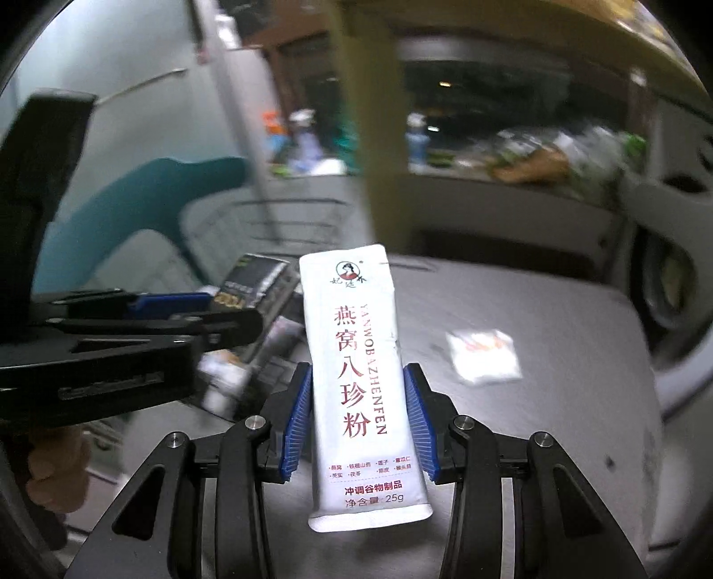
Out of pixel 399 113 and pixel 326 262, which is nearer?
pixel 326 262

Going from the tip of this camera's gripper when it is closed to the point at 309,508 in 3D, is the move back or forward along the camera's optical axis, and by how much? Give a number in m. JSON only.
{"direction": "forward", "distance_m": 0.064}

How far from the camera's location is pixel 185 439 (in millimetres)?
65

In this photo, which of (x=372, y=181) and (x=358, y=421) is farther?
(x=372, y=181)

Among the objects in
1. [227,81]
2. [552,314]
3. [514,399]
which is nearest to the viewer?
[514,399]

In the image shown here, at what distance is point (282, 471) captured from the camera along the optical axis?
6.5 centimetres

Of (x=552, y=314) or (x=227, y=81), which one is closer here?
(x=552, y=314)

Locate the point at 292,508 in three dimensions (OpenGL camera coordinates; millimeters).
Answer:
(-59, -192, -194)

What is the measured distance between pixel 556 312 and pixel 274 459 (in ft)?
1.176

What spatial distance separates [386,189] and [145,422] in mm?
634

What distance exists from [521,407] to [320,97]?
1119 mm

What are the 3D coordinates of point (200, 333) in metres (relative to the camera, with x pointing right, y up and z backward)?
(-0.068, -0.015, -0.105)

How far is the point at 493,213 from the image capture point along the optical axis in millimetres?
766

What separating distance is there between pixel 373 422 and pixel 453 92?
987 mm

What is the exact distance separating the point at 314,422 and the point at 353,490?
35 mm

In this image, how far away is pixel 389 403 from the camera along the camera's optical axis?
0.113 metres

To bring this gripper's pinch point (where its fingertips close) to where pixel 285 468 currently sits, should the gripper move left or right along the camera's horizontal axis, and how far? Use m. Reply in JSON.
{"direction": "left", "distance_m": 0.021}

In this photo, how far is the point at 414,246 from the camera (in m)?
0.946

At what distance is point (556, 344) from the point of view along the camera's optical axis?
10.13 inches

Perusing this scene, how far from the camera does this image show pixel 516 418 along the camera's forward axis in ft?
0.712

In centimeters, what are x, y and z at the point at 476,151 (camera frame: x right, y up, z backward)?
(39.4, 48.5, -73.5)

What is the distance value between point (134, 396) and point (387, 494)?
102mm

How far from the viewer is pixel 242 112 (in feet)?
2.499

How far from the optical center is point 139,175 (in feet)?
1.131

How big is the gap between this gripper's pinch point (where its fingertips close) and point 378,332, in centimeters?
2.3

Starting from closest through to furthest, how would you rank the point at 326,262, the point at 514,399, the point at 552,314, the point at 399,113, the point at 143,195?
the point at 326,262 → the point at 514,399 → the point at 552,314 → the point at 143,195 → the point at 399,113

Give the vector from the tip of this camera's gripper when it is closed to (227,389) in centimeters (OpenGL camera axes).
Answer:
(-10.8, -3.8, -7.3)
